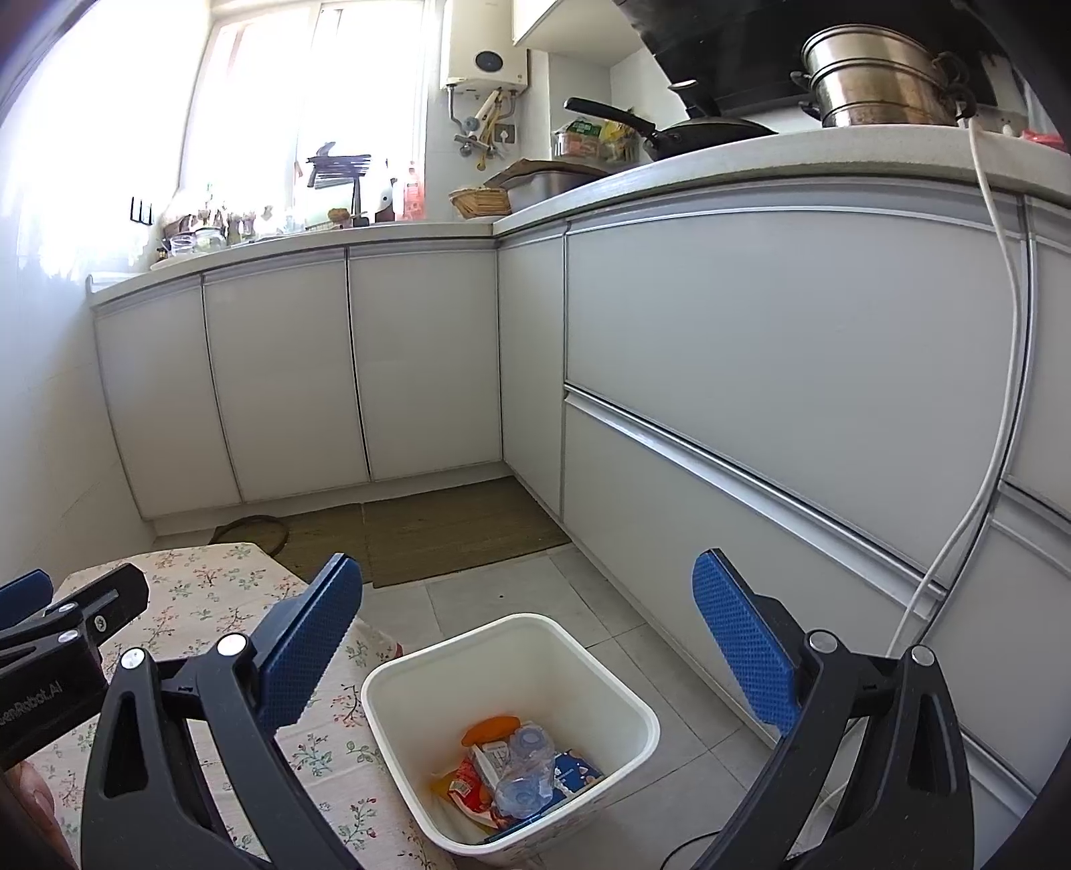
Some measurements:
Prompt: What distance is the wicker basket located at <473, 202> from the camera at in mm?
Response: approximately 1016 millimetres

